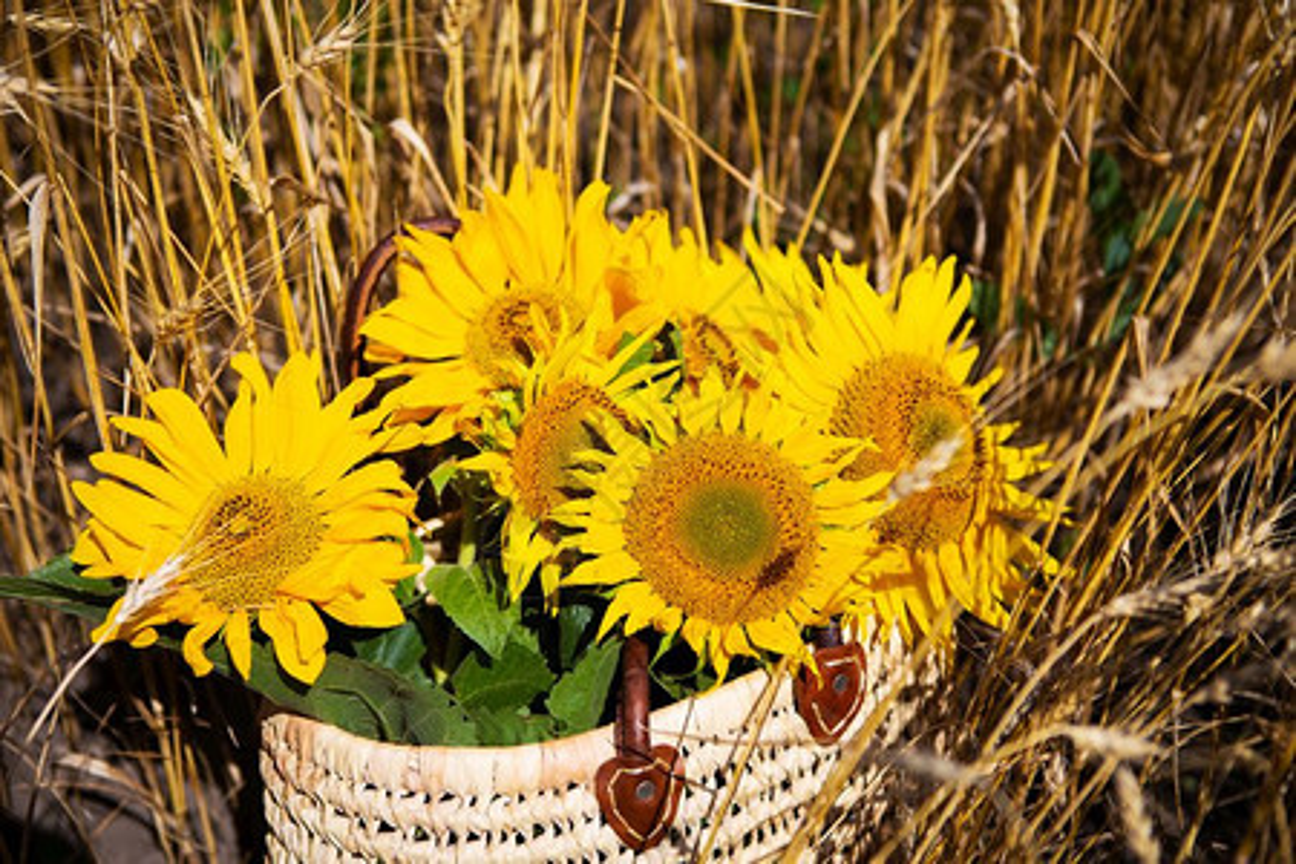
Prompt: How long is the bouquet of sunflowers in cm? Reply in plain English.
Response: Around 51.0 cm, longest side.

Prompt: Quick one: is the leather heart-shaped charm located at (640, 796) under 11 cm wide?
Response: Yes.

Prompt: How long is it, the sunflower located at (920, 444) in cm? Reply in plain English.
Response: It's about 20.4 cm long.

